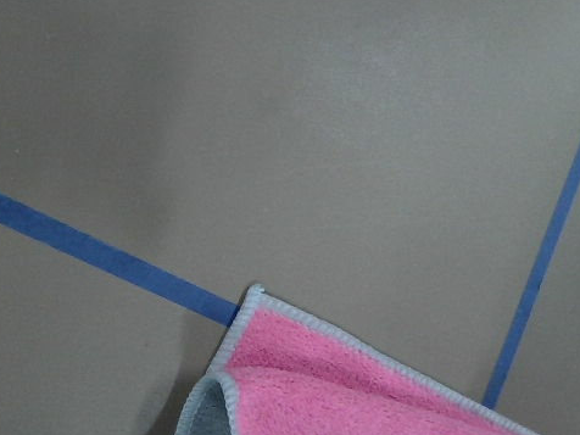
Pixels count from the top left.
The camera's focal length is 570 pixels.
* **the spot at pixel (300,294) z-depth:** 26.6cm
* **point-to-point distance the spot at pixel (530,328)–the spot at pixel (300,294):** 14.0cm
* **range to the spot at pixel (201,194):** 24.3cm
